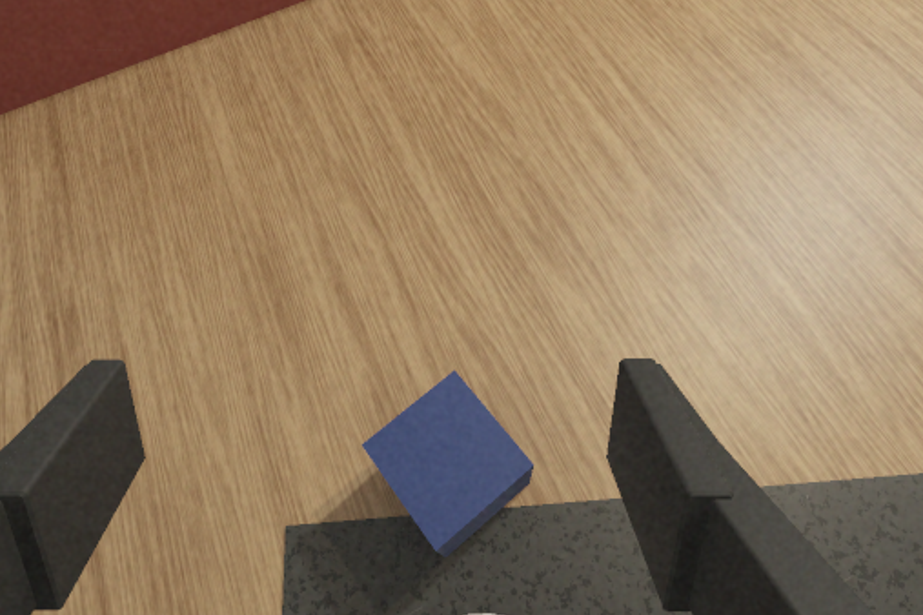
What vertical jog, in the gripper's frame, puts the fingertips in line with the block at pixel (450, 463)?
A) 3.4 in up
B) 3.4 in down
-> B)
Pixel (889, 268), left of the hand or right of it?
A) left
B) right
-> B)
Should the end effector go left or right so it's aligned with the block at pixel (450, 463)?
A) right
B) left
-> A)
